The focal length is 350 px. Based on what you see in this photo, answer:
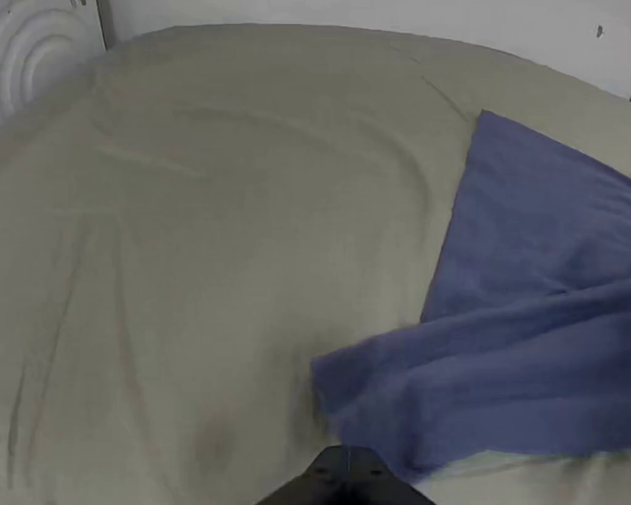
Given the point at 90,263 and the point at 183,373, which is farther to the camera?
the point at 90,263

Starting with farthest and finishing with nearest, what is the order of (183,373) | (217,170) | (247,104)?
(247,104) > (217,170) > (183,373)

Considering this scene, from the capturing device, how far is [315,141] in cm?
33.3

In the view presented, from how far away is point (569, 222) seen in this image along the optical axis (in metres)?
0.26

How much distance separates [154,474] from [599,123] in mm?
787

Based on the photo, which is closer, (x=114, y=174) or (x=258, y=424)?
(x=258, y=424)

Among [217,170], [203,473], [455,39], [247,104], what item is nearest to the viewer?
[203,473]

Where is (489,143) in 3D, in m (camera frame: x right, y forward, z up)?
(0.187, 0.346, 0.126)

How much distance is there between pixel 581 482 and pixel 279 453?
0.17m

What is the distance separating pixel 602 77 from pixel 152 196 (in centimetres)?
134.1

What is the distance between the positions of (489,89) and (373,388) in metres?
0.55

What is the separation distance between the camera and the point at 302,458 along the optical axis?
0.14m

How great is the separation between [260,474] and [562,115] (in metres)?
0.65

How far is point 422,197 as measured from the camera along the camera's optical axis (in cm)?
27.4

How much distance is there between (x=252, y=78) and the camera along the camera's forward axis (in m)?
0.48

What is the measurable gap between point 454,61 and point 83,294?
2.461ft

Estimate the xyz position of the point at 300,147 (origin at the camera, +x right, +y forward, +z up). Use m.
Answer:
(-0.015, 0.325, 0.099)

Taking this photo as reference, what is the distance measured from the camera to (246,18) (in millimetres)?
960

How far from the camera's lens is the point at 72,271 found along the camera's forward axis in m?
0.23

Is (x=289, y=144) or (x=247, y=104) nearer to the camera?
(x=289, y=144)

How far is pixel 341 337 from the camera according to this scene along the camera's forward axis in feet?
0.62

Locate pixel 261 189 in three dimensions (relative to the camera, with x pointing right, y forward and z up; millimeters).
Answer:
(-43, 281, 51)

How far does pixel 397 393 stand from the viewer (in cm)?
16.2
